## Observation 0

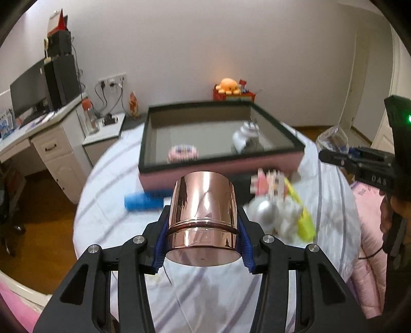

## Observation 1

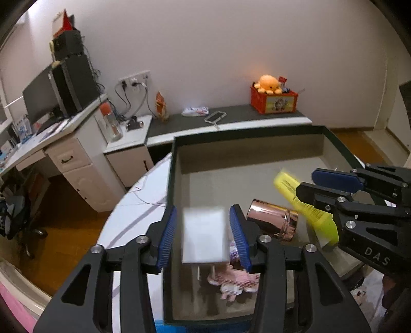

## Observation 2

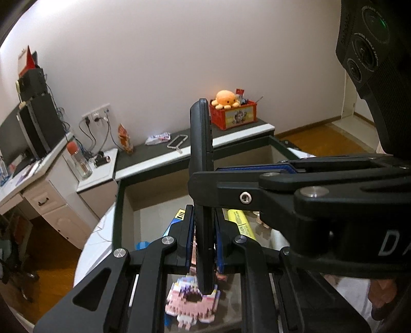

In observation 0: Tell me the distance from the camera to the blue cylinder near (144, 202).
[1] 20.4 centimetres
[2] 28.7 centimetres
1
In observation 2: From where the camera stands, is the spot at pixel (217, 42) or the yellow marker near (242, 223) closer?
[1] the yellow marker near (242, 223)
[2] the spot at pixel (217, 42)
1
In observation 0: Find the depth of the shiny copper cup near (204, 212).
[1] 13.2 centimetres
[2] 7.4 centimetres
2
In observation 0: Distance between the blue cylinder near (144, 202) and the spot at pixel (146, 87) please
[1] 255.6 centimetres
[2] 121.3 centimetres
2
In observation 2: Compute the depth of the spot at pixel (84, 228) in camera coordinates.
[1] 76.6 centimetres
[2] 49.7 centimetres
1
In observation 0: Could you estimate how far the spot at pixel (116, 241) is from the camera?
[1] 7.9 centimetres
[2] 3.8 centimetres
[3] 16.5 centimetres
3
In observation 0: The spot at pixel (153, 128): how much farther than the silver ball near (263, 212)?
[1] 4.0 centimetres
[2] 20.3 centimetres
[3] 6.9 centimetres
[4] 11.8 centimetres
2
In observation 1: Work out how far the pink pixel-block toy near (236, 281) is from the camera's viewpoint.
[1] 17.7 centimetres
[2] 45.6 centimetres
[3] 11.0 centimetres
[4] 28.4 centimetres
3
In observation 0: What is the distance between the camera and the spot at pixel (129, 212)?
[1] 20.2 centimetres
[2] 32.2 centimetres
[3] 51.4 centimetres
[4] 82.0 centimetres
1
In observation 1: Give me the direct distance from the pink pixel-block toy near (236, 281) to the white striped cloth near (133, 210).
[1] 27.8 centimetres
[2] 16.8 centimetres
2
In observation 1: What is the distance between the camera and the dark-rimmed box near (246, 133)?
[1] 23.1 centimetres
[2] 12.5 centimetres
1
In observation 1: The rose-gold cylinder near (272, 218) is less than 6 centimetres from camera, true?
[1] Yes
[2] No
2
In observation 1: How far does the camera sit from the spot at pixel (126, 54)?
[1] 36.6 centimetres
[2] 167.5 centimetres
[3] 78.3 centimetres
3
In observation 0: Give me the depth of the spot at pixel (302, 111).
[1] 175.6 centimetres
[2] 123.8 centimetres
1
